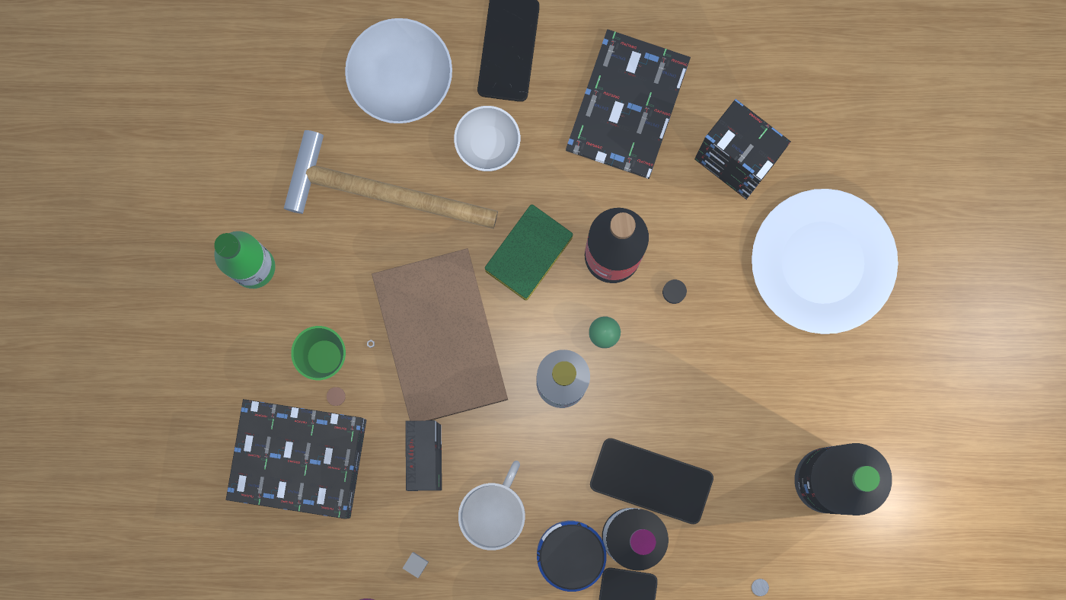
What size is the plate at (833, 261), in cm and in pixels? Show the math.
Actual size: about 19.4 cm
Edge pixels: (752, 261), (897, 261)
Size in the image = 897 - 752 = 145 px
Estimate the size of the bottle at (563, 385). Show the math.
Actual size: about 7.4 cm
Edge pixels: (563, 349), (563, 407)
Size in the image = 407 - 349 = 58 px
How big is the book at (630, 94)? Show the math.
Actual size: about 17.7 cm
Edge pixels: (607, 164), (648, 43)
Size in the image = sqrt((648 - 607)^2 + (164 - 43)^2) = 128 px
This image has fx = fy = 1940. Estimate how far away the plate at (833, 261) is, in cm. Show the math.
Distance from the camera = focal length * actual size / size in the image = 1940 * 19.4 / 145 = 259.6 cm
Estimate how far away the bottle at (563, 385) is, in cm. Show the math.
Distance from the camera = focal length * actual size / size in the image = 1940 * 7.4 / 58 = 247.5 cm
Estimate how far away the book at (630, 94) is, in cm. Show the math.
Distance from the camera = focal length * actual size / size in the image = 1940 * 17.7 / 128 = 268.3 cm
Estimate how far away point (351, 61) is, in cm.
262.8
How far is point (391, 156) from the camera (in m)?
2.642
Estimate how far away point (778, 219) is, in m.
2.618
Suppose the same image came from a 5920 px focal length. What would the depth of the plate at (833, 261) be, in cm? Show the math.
Distance from the camera = focal length * actual size / size in the image = 5920 * 19.4 / 145 = 792.1 cm
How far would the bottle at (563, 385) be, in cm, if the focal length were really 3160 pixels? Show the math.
Distance from the camera = focal length * actual size / size in the image = 3160 * 7.4 / 58 = 403.2 cm
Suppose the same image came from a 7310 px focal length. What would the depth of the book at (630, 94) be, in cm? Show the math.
Distance from the camera = focal length * actual size / size in the image = 7310 * 17.7 / 128 = 1010.8 cm
